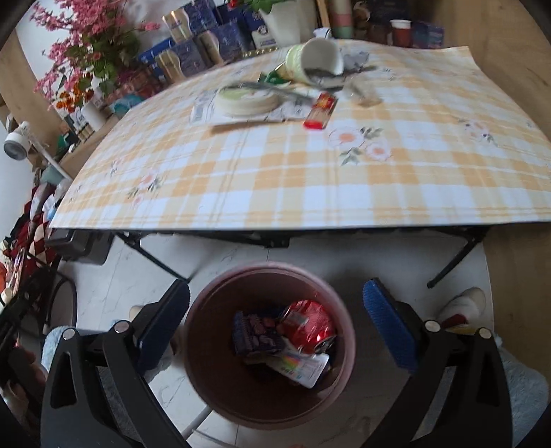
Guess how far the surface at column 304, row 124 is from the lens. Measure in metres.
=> 0.232
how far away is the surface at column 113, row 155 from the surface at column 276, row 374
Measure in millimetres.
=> 604
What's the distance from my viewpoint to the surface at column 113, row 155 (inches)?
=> 15.5
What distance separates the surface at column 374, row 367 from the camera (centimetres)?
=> 45.8
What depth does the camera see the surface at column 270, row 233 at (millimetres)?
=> 181
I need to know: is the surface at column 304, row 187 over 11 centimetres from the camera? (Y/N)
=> Y
